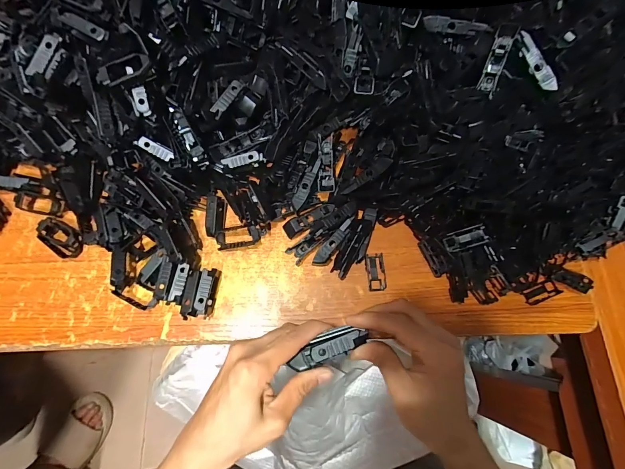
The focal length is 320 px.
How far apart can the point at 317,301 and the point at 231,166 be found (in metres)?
0.171

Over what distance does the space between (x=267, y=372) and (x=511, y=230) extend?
28.1 cm

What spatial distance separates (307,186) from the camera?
344mm

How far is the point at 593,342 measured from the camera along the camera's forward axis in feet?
1.134

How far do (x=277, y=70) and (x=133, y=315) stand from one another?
290 mm

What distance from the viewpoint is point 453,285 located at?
337 mm

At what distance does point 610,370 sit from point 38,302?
23.69 inches

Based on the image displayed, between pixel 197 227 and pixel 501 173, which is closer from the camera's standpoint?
pixel 501 173

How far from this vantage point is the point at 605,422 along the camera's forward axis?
1.100 feet

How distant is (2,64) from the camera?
0.321m

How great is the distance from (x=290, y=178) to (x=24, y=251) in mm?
305

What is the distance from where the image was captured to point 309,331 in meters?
0.246

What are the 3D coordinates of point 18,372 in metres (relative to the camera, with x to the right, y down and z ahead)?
(-0.710, 0.334, 0.764)

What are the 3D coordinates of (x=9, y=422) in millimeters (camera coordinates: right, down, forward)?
(-723, 450, 756)

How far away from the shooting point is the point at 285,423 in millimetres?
224

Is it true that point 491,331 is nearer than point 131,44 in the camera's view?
No

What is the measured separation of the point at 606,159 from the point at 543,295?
0.503 feet

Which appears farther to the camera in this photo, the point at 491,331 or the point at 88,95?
the point at 491,331

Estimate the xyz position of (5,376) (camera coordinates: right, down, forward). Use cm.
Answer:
(-71.9, 33.1, 74.1)

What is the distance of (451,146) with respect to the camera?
1.104 ft

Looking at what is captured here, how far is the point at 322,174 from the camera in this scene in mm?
364
